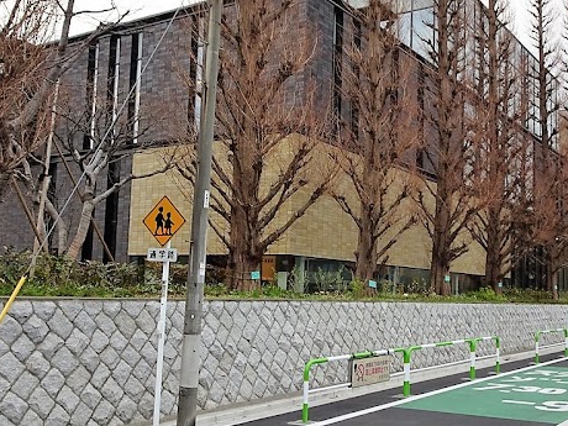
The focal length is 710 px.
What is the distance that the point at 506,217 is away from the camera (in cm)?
3195

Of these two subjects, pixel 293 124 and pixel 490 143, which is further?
pixel 490 143

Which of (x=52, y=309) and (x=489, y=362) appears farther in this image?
(x=489, y=362)

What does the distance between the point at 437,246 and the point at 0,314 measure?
2023cm

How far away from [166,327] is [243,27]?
8368 mm

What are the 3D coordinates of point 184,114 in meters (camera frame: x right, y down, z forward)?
(-3.17, -3.16, 22.79)

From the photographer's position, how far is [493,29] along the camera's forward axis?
96.3ft

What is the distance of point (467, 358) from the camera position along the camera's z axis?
22527 mm

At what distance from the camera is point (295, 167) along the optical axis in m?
17.4

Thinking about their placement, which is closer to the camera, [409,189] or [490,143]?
[409,189]

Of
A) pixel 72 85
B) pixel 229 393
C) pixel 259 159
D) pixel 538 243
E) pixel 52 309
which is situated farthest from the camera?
pixel 538 243

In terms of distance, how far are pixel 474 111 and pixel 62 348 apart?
74.5ft

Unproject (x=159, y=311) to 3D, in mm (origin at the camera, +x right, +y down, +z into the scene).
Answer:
(-1883, 1496, 11016)

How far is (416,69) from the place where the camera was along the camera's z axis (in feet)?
101

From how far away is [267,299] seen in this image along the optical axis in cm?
1399

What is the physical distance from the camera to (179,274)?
1874 centimetres

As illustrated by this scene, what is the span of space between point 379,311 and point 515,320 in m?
10.8

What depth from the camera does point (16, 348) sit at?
9080 millimetres

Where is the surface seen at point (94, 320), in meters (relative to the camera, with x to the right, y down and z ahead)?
(-2.67, 1.51, 10.23)

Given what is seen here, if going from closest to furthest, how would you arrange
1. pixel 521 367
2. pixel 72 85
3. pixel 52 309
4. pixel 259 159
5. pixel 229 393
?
pixel 52 309
pixel 229 393
pixel 259 159
pixel 521 367
pixel 72 85

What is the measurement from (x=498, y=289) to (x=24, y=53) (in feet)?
84.2

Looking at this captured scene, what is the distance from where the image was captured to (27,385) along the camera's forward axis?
360 inches

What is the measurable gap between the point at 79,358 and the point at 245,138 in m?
7.93
